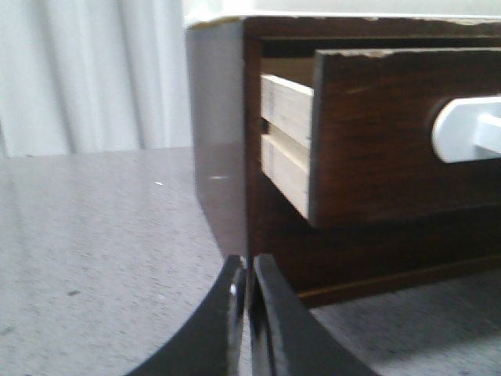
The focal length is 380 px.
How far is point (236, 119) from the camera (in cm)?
26.0
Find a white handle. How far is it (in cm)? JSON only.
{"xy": [466, 129], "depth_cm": 17.3}
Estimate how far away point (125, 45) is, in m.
0.68
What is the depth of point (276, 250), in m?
0.28
